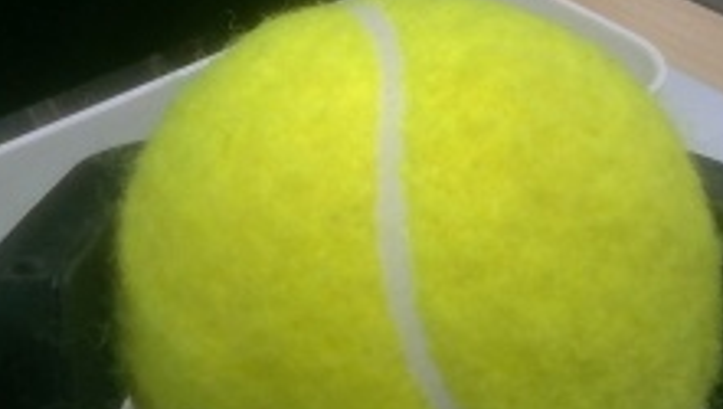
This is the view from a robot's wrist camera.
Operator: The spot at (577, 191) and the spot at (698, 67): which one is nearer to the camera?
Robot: the spot at (577, 191)
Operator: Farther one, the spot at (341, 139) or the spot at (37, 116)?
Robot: the spot at (37, 116)
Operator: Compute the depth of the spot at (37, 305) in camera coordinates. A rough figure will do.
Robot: approximately 6 cm
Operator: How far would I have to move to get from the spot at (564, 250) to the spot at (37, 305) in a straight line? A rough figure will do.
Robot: approximately 4 cm
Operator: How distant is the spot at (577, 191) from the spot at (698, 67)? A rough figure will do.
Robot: approximately 40 cm
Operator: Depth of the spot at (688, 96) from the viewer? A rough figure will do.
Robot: approximately 35 cm
